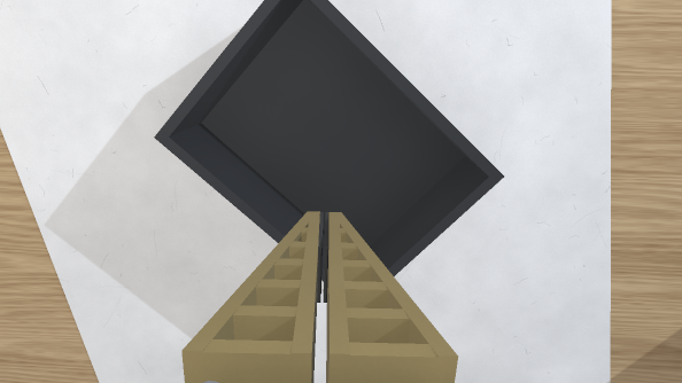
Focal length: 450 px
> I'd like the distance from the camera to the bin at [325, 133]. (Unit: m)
0.32
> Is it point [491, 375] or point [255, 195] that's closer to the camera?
point [255, 195]
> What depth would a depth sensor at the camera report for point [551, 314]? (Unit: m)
0.36
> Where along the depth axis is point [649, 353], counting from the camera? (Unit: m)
0.36
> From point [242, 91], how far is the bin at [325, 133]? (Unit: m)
0.06
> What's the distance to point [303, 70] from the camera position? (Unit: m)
0.30
